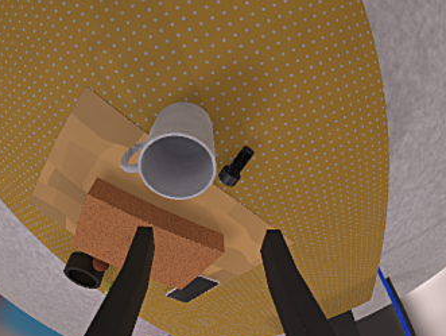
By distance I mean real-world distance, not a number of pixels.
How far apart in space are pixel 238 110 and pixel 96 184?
25.5 centimetres

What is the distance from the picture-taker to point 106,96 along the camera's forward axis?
0.982 feet

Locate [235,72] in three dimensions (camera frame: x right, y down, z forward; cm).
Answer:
(1.8, -12.5, 29.9)

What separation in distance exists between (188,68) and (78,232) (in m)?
0.347

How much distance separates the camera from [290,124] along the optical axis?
346 millimetres

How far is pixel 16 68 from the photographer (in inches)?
9.91

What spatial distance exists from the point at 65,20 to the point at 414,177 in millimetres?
2158

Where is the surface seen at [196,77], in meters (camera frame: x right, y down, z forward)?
(-0.034, -0.119, 0.298)

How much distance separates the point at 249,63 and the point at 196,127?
0.121 metres

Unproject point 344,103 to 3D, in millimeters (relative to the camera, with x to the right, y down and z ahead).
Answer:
(191, -96, 333)

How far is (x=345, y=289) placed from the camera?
688 millimetres

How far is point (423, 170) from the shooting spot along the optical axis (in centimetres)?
146.5

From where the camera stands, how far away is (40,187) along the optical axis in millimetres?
373

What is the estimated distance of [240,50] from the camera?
0.930ft

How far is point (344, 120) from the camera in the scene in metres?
0.349

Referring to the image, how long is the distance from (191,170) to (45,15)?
0.312 meters

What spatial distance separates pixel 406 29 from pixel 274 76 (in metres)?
1.299

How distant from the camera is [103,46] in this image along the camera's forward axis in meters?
0.261
